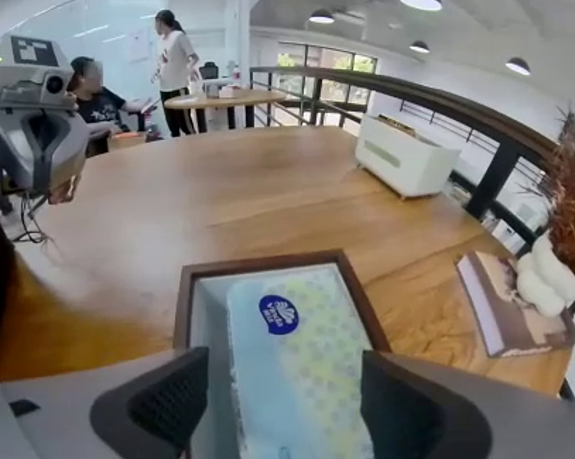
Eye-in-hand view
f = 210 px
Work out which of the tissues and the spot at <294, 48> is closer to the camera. The tissues.
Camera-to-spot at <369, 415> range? 2.5 in.
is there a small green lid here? No.
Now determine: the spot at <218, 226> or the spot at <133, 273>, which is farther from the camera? The spot at <218, 226>.
